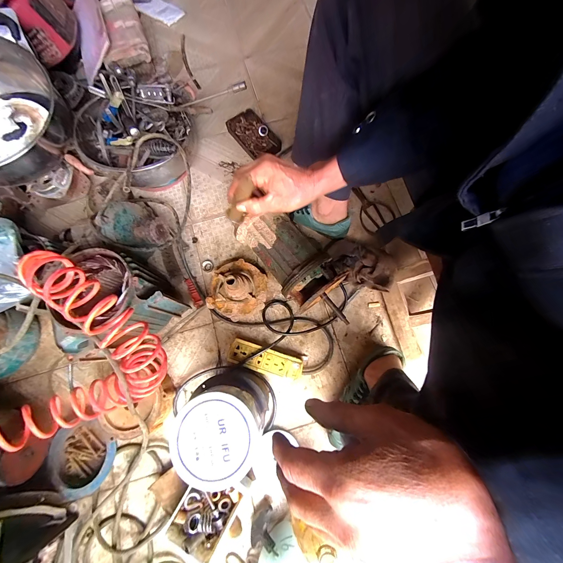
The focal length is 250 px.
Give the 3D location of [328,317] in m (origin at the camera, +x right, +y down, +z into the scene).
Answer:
(0.127, 0.098, 0.677)

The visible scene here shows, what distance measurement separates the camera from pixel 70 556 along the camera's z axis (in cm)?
54.4

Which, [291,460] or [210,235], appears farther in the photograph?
[210,235]

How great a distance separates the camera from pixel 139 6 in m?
1.081

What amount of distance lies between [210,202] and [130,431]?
2.041ft

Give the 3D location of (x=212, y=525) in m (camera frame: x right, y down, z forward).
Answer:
(-0.146, 0.518, 0.534)

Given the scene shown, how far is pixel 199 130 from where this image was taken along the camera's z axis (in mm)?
843

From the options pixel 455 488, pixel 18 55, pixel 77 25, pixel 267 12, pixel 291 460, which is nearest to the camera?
pixel 455 488

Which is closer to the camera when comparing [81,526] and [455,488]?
[455,488]

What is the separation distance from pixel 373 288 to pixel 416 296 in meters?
0.125

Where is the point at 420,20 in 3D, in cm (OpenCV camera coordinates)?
(17.8, -33.4, 32.2)

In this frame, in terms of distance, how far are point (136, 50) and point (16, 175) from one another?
590 mm

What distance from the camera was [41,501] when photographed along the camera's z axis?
50.7cm

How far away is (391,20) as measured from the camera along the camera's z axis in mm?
321

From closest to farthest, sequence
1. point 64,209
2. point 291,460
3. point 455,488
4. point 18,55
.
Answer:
point 455,488, point 291,460, point 18,55, point 64,209

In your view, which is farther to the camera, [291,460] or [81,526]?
[81,526]

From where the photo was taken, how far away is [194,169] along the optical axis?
0.793 meters

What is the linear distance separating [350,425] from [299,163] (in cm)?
58.1

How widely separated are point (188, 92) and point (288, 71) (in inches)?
16.34

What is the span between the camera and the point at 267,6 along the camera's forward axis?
1067mm

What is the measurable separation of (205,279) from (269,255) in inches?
8.91

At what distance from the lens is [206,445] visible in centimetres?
35.7

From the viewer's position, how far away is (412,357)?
0.623m
